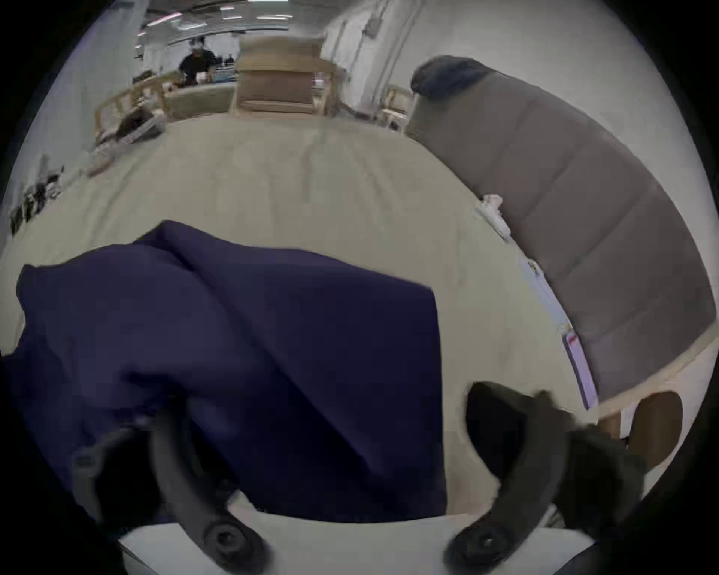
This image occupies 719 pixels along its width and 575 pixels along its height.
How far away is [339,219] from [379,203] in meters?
0.073

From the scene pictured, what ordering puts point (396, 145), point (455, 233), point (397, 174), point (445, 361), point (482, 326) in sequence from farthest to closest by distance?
point (396, 145) > point (397, 174) > point (455, 233) > point (482, 326) > point (445, 361)

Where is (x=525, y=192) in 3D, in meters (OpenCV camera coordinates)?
(0.384, -0.220, 0.361)

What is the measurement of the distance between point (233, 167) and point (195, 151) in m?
0.113

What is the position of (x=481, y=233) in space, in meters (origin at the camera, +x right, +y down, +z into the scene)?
(0.208, -0.094, 0.320)

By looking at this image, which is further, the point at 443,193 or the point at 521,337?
the point at 443,193

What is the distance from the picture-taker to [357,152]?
1.148 feet

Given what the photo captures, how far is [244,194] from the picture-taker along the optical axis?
0.666 ft

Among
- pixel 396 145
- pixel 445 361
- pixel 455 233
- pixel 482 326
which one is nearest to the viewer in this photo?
pixel 445 361

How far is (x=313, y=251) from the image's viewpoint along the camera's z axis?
0.618 ft

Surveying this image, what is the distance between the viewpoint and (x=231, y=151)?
0.250 metres

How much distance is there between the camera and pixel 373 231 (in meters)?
0.228

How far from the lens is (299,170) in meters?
0.259

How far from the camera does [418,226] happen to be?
10.27 inches

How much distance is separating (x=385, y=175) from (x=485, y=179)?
1.090ft

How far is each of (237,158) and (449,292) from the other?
0.336m

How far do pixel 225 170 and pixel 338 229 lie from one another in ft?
0.605

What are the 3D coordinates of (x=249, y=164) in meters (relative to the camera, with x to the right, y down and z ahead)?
(-0.154, -0.173, 0.239)

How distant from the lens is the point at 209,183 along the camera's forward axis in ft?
0.650

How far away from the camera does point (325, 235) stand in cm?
20.3

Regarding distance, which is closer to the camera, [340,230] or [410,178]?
[340,230]

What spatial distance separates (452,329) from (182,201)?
12.63 inches
